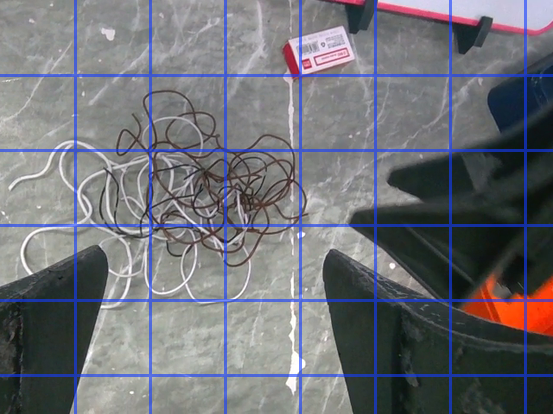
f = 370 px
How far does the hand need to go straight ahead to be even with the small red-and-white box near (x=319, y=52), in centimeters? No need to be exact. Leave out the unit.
28

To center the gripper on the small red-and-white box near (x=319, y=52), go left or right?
right

